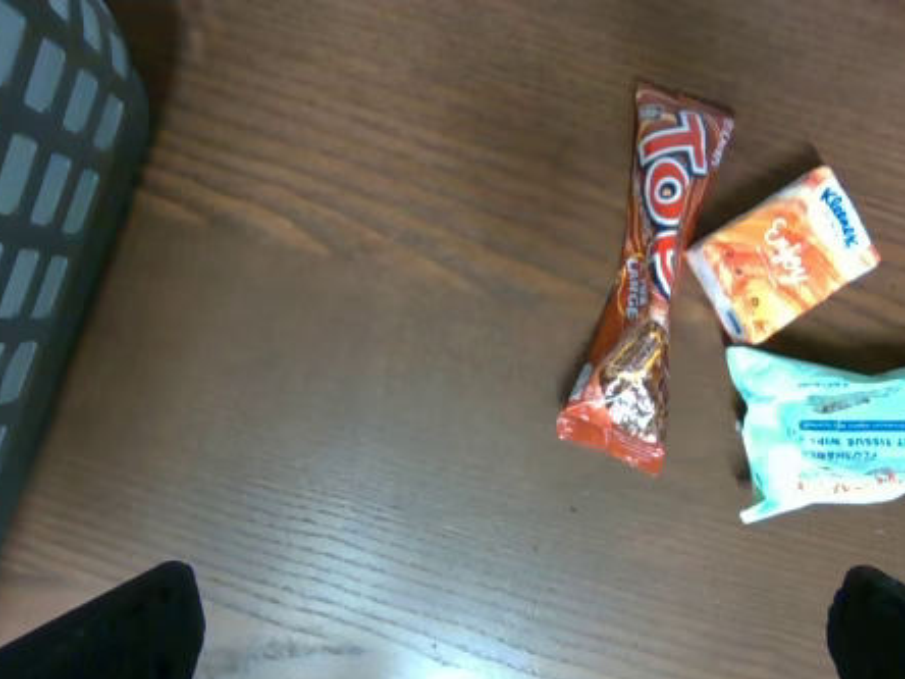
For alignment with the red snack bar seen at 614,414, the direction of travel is right.
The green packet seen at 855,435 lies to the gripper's right.
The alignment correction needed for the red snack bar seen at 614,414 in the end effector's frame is 0.046 m right and 0.079 m down.
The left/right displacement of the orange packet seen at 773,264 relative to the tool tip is 0.117 m right.
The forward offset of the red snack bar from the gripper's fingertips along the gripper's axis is 0.190 m.
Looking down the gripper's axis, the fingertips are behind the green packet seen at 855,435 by 0.175 m.
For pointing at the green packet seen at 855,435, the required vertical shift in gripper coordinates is down.
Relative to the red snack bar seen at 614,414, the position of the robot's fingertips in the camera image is lower.
